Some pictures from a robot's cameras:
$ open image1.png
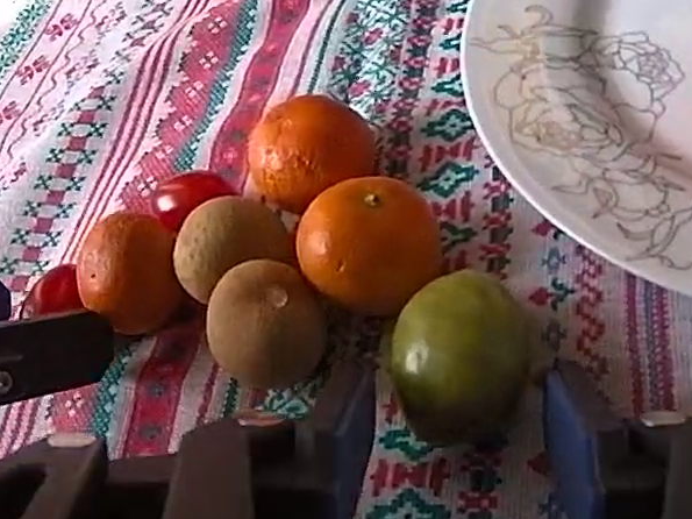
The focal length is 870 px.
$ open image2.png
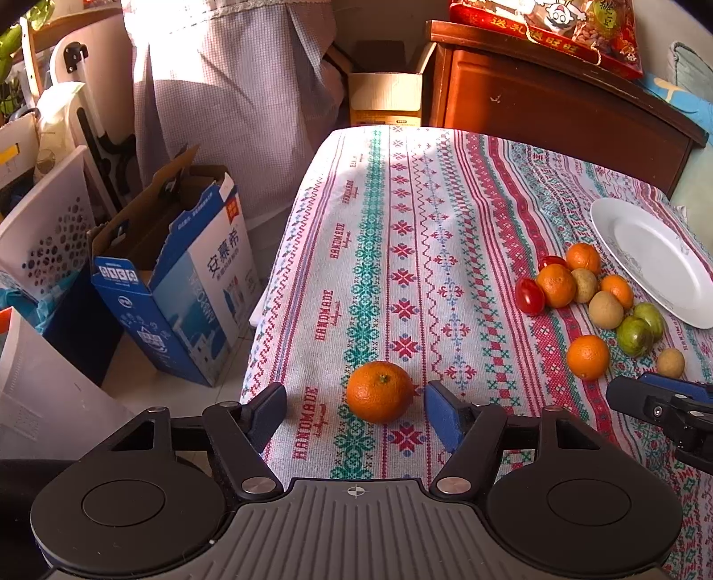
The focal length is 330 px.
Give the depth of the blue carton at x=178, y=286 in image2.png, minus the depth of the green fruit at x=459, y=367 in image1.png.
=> 22.8 centimetres
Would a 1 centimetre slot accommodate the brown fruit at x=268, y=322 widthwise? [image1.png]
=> no
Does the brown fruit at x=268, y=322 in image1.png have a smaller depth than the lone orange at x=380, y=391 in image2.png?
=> no
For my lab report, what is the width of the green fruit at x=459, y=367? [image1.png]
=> 2.8 centimetres
